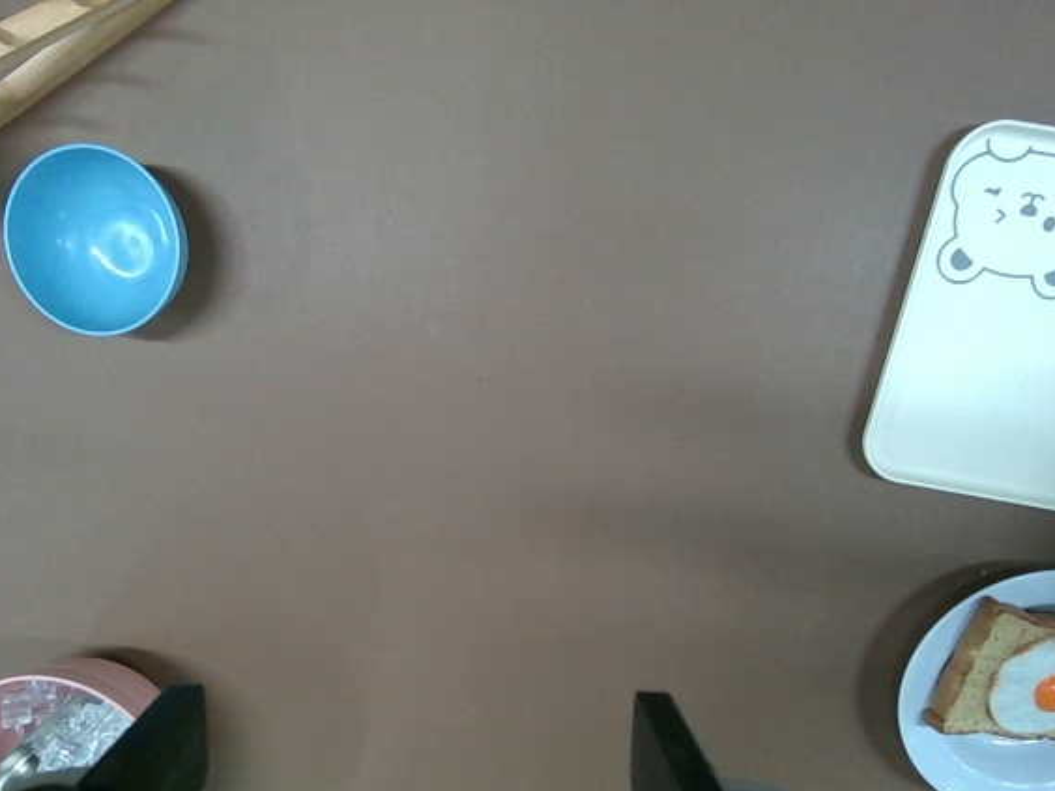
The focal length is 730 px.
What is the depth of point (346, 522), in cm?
61.4
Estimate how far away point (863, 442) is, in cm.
56.5
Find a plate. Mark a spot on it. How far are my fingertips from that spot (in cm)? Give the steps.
Where the fingertips would meet: pixel (420, 731), depth ≈ 16.4 cm
Plate: pixel (960, 419), depth ≈ 55.8 cm
Ahead = object depth - fingertip depth = 55.8 - 16.4 = 39.4 cm
Right of the fingertips ≈ 39.4 cm
Down from the fingertips ≈ -9.1 cm
Distance = sqrt(ahead^2 + right^2 + down^2) = sqrt(39.4^2 + 39.4^2 + (-9.1)^2) = 56.5 cm
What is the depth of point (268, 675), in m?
0.65
